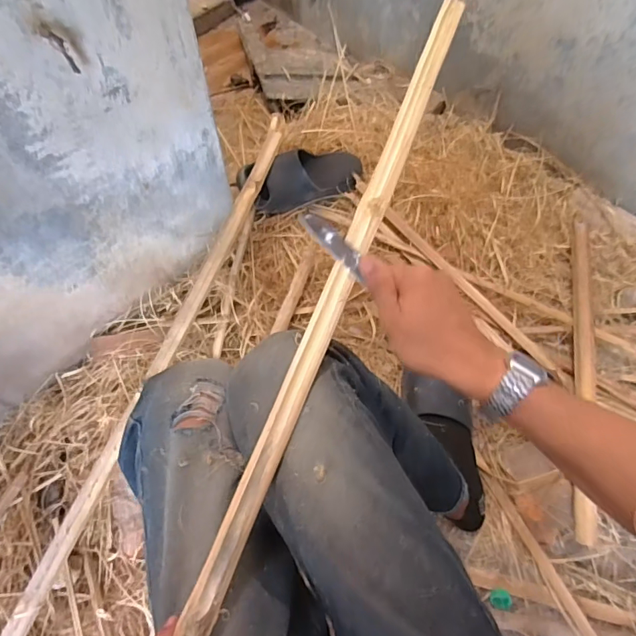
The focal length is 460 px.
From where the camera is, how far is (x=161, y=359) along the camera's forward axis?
80.0 cm

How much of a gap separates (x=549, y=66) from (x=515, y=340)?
626mm

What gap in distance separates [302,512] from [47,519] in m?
0.647

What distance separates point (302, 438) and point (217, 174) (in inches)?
24.39

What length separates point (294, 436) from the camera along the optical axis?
39.3 cm

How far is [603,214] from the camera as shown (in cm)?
105.8

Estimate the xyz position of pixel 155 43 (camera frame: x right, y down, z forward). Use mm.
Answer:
(-214, -363, 621)

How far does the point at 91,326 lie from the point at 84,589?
0.449 meters

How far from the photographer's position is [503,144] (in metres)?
1.160

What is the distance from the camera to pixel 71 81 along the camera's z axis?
0.573 metres

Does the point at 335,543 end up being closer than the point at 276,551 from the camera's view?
Yes

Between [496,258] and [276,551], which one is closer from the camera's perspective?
[276,551]

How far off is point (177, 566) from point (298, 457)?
0.140 metres

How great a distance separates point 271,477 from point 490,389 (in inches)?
7.51

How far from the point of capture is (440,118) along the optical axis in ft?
4.062

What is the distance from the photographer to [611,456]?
31.9cm

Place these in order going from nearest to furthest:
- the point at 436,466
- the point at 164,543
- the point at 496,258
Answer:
the point at 164,543 < the point at 436,466 < the point at 496,258

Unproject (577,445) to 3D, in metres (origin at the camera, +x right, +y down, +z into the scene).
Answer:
(0.189, 0.093, 0.332)

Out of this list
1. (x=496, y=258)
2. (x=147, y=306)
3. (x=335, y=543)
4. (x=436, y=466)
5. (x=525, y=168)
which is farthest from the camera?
(x=525, y=168)

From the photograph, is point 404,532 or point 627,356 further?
point 627,356

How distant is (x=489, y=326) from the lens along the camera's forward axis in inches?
35.61

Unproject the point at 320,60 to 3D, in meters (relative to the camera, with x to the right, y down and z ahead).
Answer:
(0.008, -0.732, 1.331)

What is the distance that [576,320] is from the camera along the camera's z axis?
0.883 m
